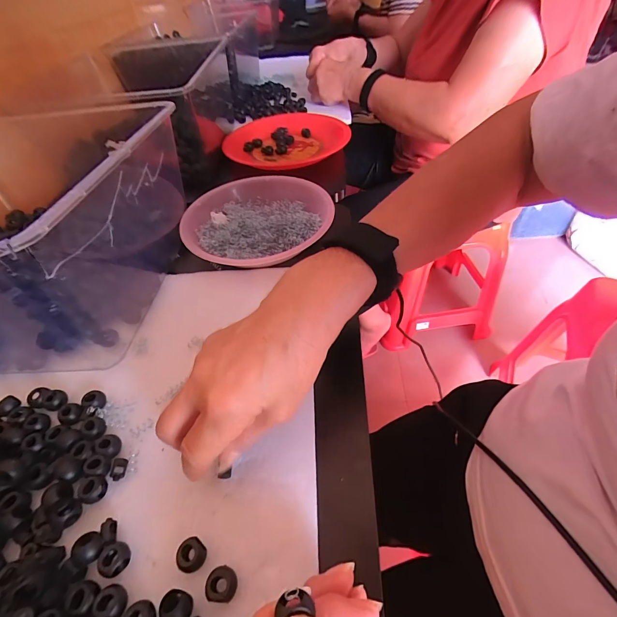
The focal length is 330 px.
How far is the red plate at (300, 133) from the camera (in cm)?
60.9
